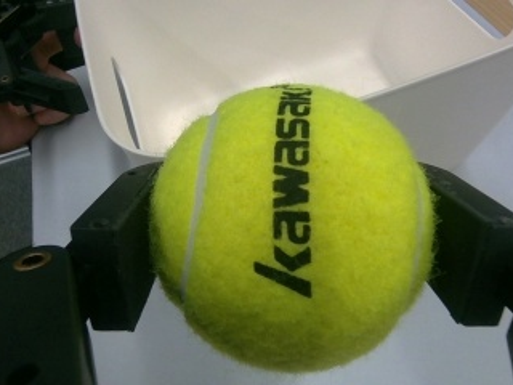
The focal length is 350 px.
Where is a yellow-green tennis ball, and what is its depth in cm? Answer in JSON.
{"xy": [292, 235], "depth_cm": 6.4}
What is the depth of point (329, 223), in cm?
6.4
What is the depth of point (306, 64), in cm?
35.1
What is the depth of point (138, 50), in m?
0.27
